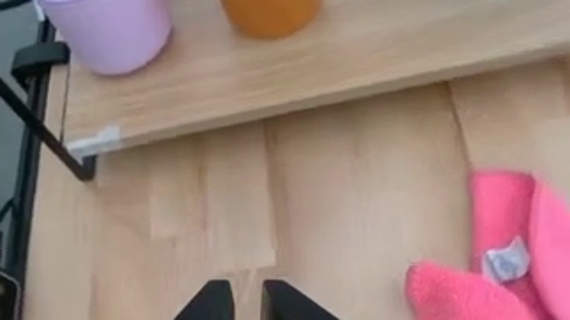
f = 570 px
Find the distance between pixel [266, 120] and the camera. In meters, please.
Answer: I'd say 0.455 meters.
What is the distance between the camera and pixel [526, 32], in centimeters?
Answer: Pixel [526, 32] sits about 40.5 centimeters away.
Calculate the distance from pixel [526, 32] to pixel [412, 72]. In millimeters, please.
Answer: About 76 millimeters apart.
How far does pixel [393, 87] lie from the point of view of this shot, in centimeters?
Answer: 40.8 centimeters, roughly.
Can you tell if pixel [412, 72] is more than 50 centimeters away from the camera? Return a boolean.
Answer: false
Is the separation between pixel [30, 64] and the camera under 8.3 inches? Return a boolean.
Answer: false
